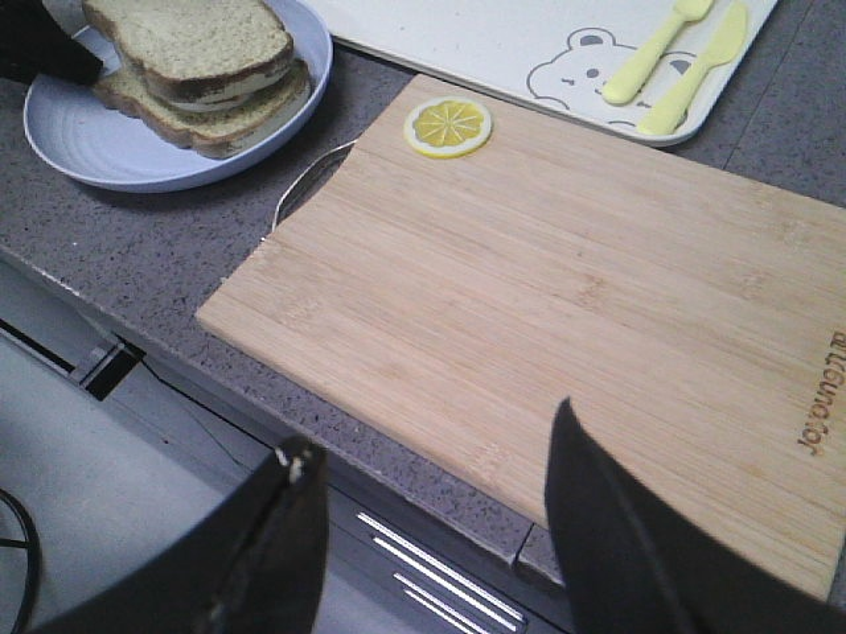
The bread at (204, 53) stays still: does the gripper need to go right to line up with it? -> no
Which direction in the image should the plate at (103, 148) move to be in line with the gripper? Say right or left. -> right
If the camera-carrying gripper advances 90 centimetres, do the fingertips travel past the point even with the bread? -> yes
